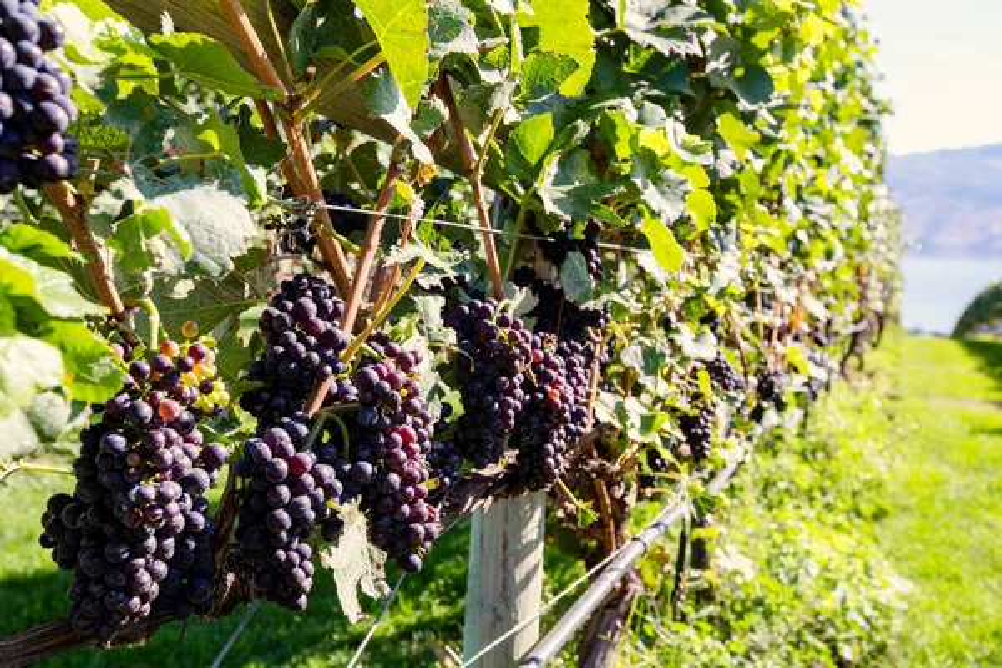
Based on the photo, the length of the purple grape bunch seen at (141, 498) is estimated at 18.0 cm.
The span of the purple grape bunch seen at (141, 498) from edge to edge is 9.5 cm.
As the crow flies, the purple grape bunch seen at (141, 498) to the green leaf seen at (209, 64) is 27.1 cm.
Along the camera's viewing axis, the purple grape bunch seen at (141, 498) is 81.4 cm out.
